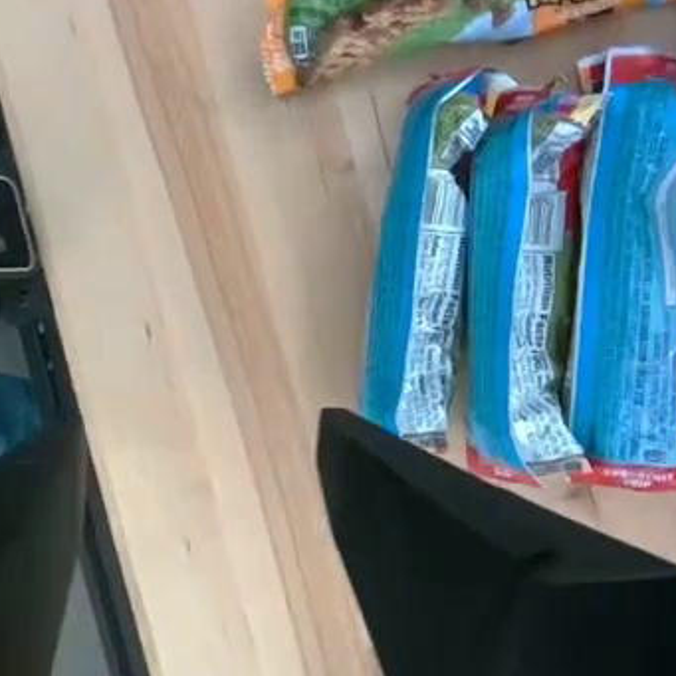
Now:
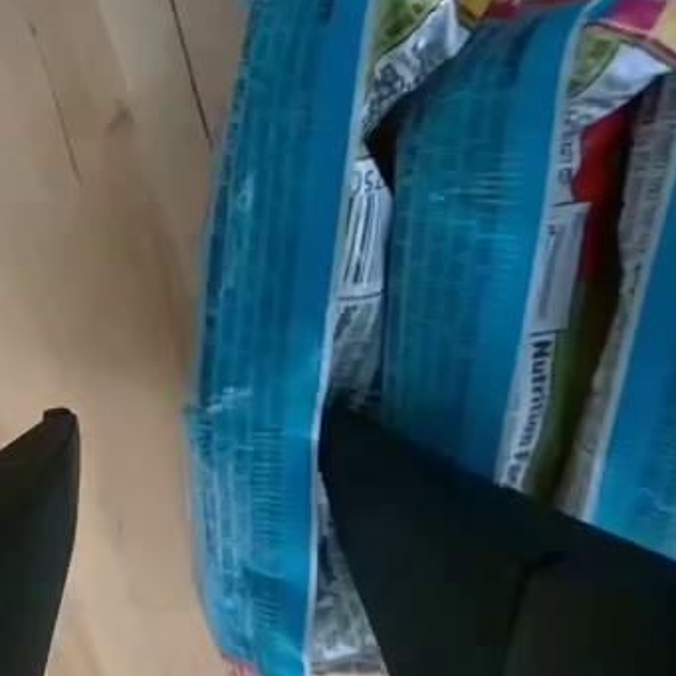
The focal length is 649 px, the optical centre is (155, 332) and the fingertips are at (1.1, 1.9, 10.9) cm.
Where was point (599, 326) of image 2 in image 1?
[577, 246]
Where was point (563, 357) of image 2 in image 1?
[563, 266]
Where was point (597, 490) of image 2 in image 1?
[580, 321]
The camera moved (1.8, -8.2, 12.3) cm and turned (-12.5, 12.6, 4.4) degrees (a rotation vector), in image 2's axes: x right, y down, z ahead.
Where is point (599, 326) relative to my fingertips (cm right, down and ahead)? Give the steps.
In image 1: (577, 246)
Lens distortion: small
With the camera's turn undone = (577, 246) rotated by (12.5, -12.6, -4.4) degrees = (401, 87)
Disparity in y = 87 - 326 = -239 px
Pixels from centre = 87 - 332 = -245 px
Depth = (focal length * move down - pixels from centre * move ahead) / disparity = (649 * (-8.2) - (-245) * 12.3) / (-239) = (-5321.8 - (-3013.5)) / (-239) = -2308.3 / (-239) = 9.7 cm
Right of the camera = (x - centre x) * depth / focal length = (599 - 155) * 9.7 / 649 = 6.6 cm
Down from the camera = (y - centre y) * depth / focal length = (326 - 332) * 9.7 / 649 = -0.1 cm
Offset = (right, down, depth) - fingertips = (6.6, -0.1, 9.7) - (1.1, 1.9, 10.9) = (5.5, -2.0, -1.2) cm
If I closed now, would that point be between the fingertips? no
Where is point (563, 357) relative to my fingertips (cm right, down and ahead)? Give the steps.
In image 1: (563, 266)
Lens distortion: small
With the camera's turn undone = (563, 266) rotated by (12.5, -12.6, -4.4) degrees = (389, 107)
Disparity in y = 107 - 357 = -250 px
Pixels from centre = 107 - 332 = -225 px
Depth = (focal length * move down - pixels from centre * move ahead) / disparity = (649 * (-8.2) - (-225) * 12.3) / (-250) = (-5321.8 - (-2767.5)) / (-250) = -2554.3 / (-250) = 10.2 cm
Right of the camera = (x - centre x) * depth / focal length = (563 - 155) * 10.2 / 649 = 6.4 cm
Down from the camera = (y - centre y) * depth / focal length = (357 - 332) * 10.2 / 649 = 0.4 cm
Offset = (right, down, depth) - fingertips = (6.4, 0.4, 10.2) - (1.1, 1.9, 10.9) = (5.3, -1.5, -0.7) cm
If I closed now, would that point be between the fingertips? no
